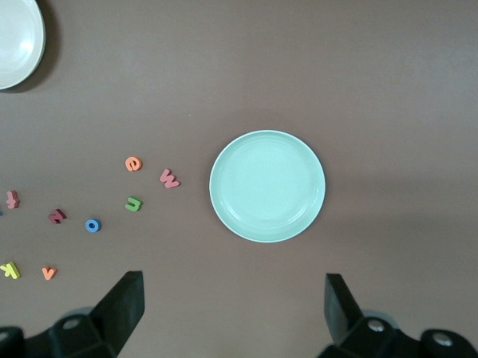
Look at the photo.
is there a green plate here Yes.
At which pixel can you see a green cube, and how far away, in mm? I don't see any green cube in this image.
